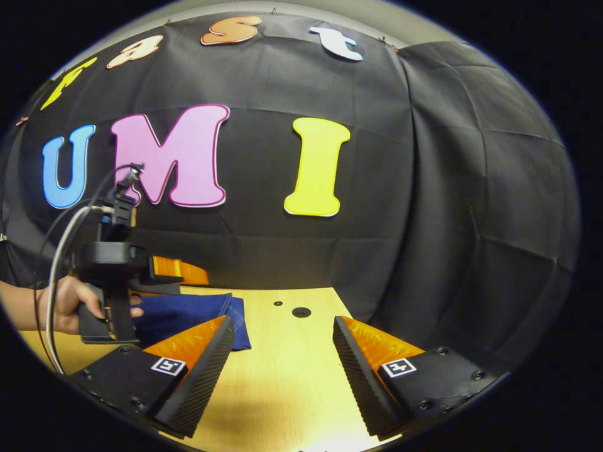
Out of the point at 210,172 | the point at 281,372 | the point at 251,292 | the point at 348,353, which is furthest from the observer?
the point at 251,292

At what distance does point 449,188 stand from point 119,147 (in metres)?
1.035

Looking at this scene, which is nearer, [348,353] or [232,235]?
[348,353]

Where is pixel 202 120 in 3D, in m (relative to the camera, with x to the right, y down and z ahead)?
(-0.248, -0.316, 0.414)

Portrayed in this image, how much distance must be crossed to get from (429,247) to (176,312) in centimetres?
81.6

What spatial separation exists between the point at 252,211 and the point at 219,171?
0.150 m

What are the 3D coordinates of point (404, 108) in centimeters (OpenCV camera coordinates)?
(39.4, -48.8, 55.9)

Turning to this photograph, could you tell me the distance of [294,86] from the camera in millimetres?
461

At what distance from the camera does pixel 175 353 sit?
0.071m

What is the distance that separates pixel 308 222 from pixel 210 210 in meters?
0.274

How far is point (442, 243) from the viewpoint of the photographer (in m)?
0.556

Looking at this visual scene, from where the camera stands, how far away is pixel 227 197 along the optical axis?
1.619ft

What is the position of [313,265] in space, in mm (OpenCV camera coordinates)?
(41, 142, 636)

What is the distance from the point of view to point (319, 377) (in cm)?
31.6

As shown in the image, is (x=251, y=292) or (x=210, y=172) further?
(x=251, y=292)

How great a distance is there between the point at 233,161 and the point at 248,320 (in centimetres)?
49.1

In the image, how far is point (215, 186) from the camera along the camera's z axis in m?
0.470

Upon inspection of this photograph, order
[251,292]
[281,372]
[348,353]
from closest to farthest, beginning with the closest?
1. [348,353]
2. [281,372]
3. [251,292]

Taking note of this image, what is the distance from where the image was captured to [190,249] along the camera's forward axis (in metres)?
0.522

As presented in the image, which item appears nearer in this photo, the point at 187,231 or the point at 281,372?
the point at 281,372

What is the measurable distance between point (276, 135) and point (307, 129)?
0.286 ft

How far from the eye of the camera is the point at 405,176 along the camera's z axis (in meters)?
0.619

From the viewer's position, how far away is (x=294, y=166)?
1.684 ft
